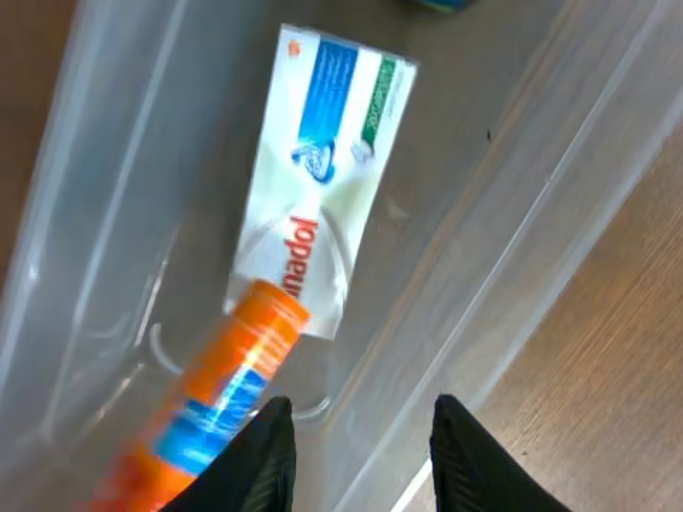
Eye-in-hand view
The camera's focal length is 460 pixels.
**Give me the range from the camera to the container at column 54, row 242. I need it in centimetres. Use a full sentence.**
The camera is separated from the container at column 54, row 242 by 24.2 centimetres.

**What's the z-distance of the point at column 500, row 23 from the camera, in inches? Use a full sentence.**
In camera coordinates, the point at column 500, row 23 has a depth of 7.5 inches.

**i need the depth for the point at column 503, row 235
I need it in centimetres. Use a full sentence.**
The estimated depth of the point at column 503, row 235 from the camera is 22.2 centimetres.

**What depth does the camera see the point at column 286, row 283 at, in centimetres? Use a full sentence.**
The point at column 286, row 283 appears at a camera distance of 20.1 centimetres.

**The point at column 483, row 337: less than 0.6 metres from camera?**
yes

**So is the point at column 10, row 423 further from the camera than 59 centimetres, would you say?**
no

